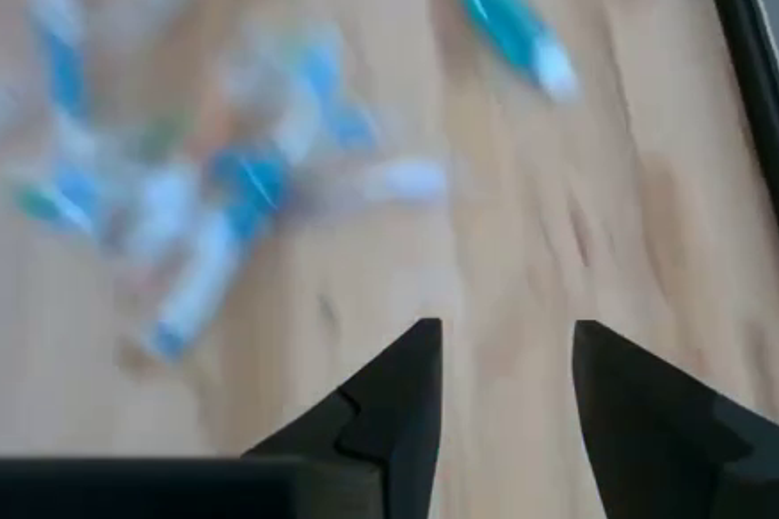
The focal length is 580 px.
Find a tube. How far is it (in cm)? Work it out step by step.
Position in the image: (514, 31)
Endpoints: (497, 49), (538, 15)
Size in the image = sqrt((538 - 497)^2 + (49 - 15)^2) = 53 px
Actual size: about 3.4 cm
Distance from the camera = focal length * actual size / size in the image = 580 * 3.4 / 53 = 37.2 cm
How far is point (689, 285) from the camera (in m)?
0.364
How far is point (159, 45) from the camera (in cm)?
33.9
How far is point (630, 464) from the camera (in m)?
0.079
